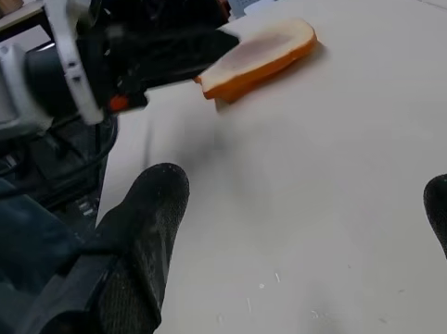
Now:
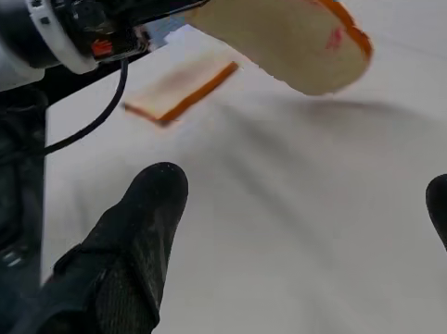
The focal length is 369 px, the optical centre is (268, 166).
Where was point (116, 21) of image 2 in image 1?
moved
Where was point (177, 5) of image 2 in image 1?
moved
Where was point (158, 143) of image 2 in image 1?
[217, 122]
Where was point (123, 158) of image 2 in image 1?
[181, 134]
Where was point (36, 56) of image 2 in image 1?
moved
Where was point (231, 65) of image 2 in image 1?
[307, 41]
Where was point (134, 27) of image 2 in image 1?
moved
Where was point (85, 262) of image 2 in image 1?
on the gripper
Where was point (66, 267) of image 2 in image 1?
on the gripper
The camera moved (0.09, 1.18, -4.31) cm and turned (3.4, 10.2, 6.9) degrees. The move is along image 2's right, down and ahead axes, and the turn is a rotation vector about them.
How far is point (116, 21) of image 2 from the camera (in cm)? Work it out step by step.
In image 1: it moved, so can't triangulate
Depth ≈ 21.9 cm
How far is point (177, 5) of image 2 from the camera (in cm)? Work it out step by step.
In image 1: it moved, so can't triangulate
Depth ≈ 22.0 cm
